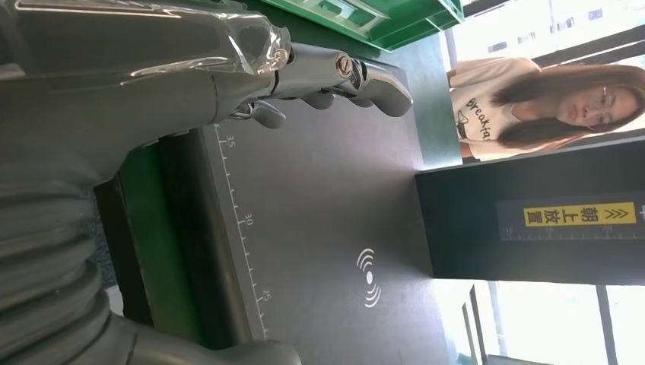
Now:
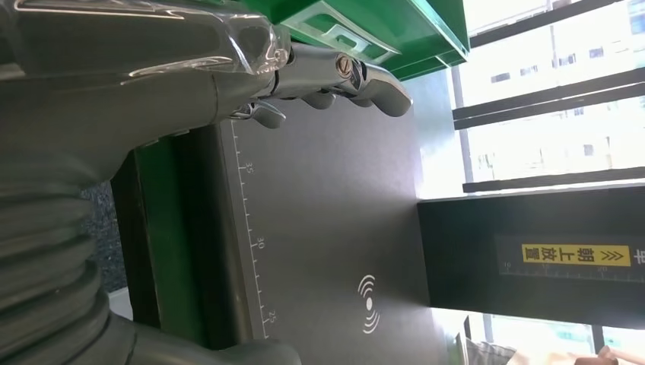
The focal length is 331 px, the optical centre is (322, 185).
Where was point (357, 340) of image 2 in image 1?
[358, 314]
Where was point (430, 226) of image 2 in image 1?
[429, 197]
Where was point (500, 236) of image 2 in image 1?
[501, 202]
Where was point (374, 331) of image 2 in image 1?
[376, 305]
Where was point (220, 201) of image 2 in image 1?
[202, 177]
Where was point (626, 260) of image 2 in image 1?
[631, 217]
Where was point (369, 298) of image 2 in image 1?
[369, 272]
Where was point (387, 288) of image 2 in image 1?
[388, 261]
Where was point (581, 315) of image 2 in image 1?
[584, 275]
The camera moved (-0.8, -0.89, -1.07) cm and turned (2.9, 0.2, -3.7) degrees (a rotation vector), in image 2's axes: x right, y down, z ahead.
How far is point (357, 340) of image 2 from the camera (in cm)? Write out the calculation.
Match in image 1: (358, 314)
Lens distortion: small
Corrected for the turn = (358, 314) rotated by (-2.9, -0.2, 3.7) degrees = (348, 336)
Parallax in x = 348 - 357 = -9 px, too small to triangulate
Estimated depth: about 29.1 cm
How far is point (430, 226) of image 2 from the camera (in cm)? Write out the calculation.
Match in image 1: (429, 197)
Lens distortion: small
Corrected for the turn = (429, 197) rotated by (-2.9, -0.2, 3.7) degrees = (427, 221)
Parallax in y = 221 - 226 = -5 px, too small to triangulate
Estimated depth: about 43.6 cm
